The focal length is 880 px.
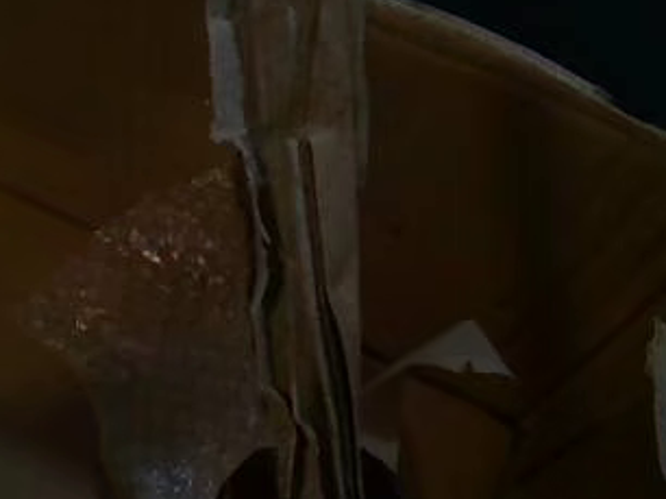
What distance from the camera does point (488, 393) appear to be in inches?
10.36

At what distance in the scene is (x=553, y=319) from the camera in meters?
0.247

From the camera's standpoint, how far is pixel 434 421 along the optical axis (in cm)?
26.2

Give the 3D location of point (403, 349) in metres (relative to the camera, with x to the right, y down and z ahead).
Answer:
(0.020, 0.029, 0.264)

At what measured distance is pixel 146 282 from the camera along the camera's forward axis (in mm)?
224

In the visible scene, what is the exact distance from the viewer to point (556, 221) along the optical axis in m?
0.214

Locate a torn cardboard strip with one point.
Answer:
(290, 162)

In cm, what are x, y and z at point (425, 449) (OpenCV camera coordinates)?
(2.6, 5.8, 25.6)

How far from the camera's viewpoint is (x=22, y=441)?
23.4cm

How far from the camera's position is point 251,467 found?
0.283 ft

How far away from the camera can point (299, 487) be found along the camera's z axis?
0.072 m

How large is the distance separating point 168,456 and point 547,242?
0.105 m

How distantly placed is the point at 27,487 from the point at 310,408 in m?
0.183

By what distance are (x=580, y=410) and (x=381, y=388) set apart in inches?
2.31

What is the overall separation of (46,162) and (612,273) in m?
0.147
